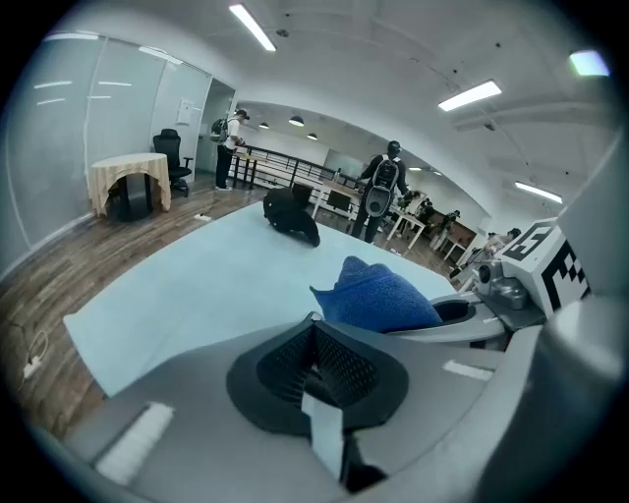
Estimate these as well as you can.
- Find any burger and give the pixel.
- I'd need a view that shows the burger, and this one doesn't.
